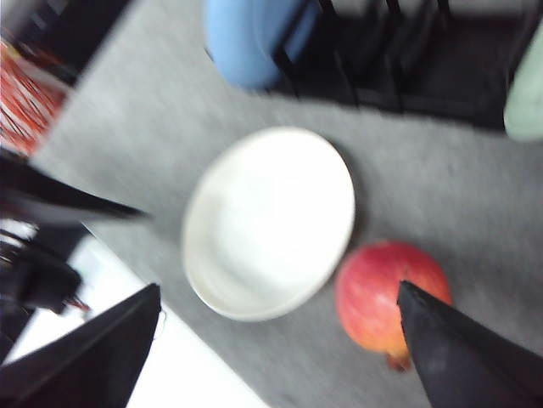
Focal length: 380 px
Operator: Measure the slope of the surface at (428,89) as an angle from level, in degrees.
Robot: 3 degrees
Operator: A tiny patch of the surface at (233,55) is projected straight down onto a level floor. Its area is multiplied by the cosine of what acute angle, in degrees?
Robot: 81 degrees
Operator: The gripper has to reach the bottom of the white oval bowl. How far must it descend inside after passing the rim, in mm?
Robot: 21 millimetres
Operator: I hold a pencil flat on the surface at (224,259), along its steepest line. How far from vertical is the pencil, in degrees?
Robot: 79 degrees
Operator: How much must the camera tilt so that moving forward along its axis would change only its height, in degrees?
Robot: 40 degrees
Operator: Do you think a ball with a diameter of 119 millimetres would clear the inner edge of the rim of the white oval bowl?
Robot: yes
